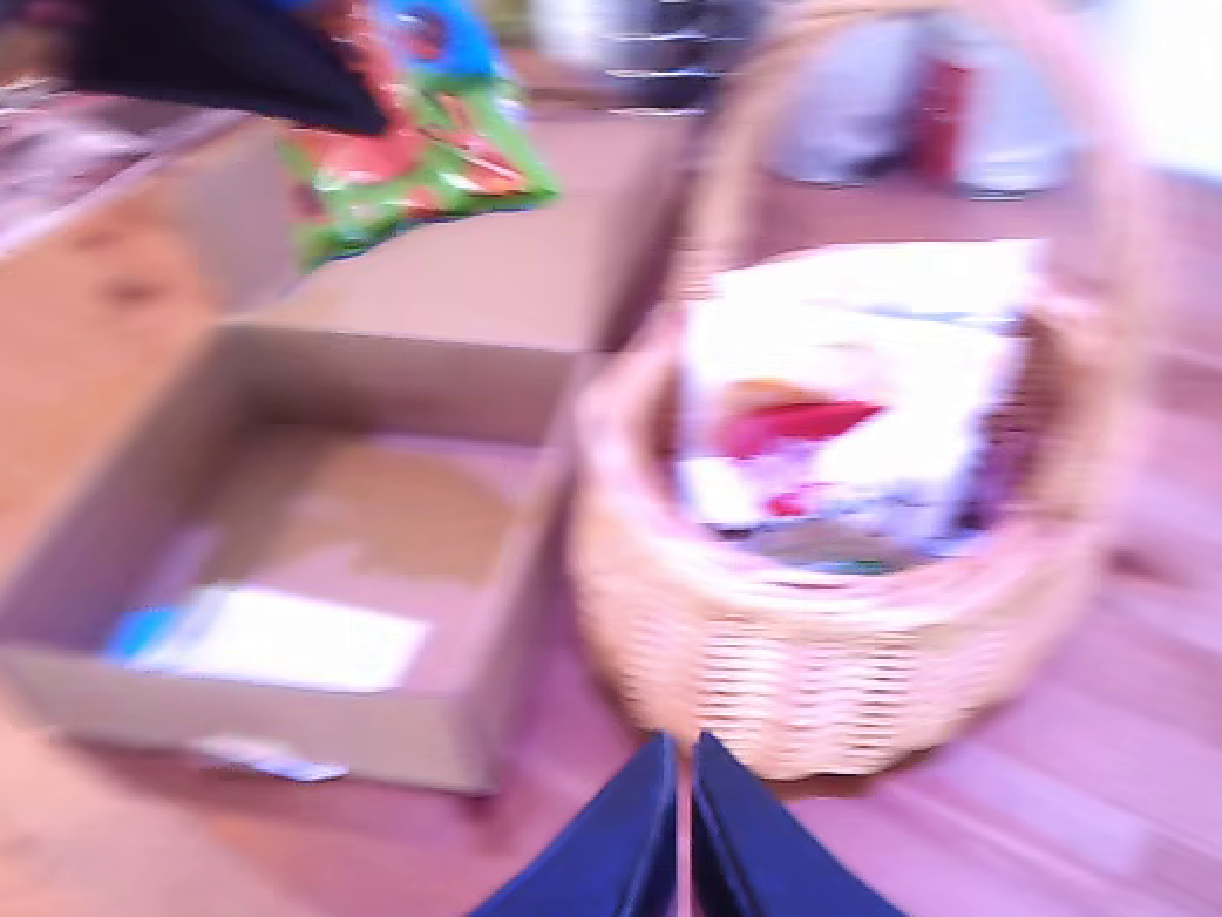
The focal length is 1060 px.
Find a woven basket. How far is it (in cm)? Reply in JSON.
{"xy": [819, 671], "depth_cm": 35.0}
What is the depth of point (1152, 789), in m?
0.413
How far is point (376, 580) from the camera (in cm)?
49.9
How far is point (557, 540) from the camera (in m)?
0.467
